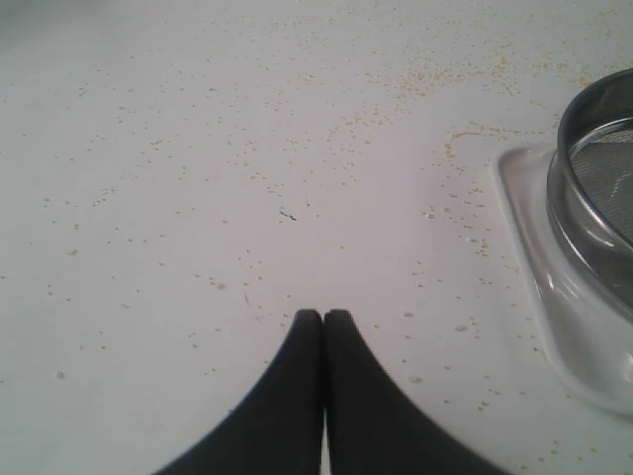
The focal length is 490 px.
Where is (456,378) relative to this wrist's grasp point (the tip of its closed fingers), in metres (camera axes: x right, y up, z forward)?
(0.067, -0.047, 0.119)

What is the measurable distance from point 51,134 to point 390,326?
31.7cm

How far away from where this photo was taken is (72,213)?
33.2 centimetres

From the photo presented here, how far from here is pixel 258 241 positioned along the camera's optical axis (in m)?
0.307

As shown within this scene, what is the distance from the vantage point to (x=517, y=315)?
0.861 ft

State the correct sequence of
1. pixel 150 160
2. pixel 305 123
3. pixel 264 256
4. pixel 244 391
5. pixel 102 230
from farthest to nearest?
pixel 305 123
pixel 150 160
pixel 102 230
pixel 264 256
pixel 244 391

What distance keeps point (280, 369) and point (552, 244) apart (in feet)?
0.830

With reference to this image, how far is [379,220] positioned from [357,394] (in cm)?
24.2

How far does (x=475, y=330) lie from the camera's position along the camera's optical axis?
0.843ft

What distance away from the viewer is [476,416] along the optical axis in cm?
22.5

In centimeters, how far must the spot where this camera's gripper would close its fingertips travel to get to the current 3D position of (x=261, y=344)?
14.3

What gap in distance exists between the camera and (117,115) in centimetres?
41.9

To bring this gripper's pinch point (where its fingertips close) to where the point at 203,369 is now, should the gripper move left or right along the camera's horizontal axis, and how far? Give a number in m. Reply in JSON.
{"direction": "left", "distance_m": 0.058}

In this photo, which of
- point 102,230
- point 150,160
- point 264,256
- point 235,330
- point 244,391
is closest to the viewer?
point 244,391

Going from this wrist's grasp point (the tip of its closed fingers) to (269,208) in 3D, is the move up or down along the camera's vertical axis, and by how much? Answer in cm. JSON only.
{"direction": "up", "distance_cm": 3.7}

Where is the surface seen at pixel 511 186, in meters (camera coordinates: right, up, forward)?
(0.133, 0.019, 0.330)

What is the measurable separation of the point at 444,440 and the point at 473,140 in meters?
0.335

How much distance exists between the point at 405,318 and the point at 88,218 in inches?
8.55

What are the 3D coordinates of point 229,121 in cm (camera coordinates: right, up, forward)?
(-7.1, 7.8, 40.6)

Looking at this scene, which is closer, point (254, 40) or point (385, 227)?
point (385, 227)

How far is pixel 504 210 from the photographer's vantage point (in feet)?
1.031

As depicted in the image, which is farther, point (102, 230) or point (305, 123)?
point (305, 123)

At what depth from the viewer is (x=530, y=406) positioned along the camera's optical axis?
22.8cm

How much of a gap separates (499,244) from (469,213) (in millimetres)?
30

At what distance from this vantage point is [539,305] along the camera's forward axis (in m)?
0.264

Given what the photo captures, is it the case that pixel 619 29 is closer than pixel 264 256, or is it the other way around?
pixel 264 256

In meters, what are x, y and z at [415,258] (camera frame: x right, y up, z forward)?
(0.061, -0.026, 0.293)
